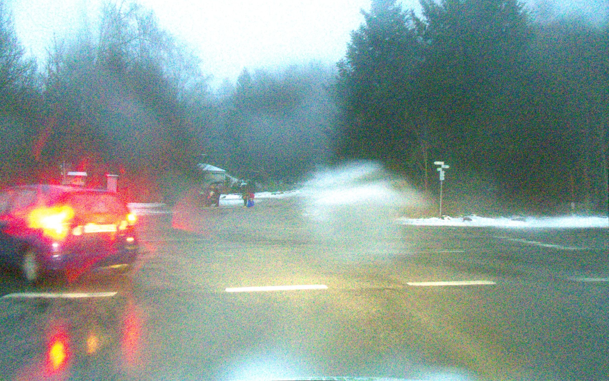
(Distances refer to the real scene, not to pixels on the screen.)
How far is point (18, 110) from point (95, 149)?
8.93 m

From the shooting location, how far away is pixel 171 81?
39.7m

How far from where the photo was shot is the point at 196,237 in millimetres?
14610

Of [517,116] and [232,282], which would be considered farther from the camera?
[517,116]

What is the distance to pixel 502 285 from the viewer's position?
8.21 meters

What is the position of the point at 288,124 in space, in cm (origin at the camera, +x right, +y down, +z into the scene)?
(-296, -836, 7173)

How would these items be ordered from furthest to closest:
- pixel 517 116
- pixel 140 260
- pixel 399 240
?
pixel 517 116 → pixel 399 240 → pixel 140 260

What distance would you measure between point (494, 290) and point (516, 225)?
15451mm

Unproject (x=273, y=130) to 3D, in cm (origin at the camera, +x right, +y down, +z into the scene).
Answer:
(-498, -750, 7077)

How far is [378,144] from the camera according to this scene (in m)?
42.8

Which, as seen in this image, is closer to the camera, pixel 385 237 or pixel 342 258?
pixel 342 258

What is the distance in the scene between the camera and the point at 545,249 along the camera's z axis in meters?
12.9

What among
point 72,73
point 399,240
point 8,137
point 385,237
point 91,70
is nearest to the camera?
point 399,240

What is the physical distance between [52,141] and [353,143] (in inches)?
824

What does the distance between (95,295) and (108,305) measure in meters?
0.23

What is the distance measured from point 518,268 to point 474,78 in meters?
32.0

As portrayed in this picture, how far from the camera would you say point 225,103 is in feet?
148

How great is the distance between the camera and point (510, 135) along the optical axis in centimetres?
3781

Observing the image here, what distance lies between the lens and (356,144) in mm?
39906

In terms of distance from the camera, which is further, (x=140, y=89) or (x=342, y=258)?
(x=140, y=89)

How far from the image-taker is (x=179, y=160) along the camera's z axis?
45.4m

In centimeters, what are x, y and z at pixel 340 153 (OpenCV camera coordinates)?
(263, -279, 4365)

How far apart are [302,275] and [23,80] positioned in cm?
2597
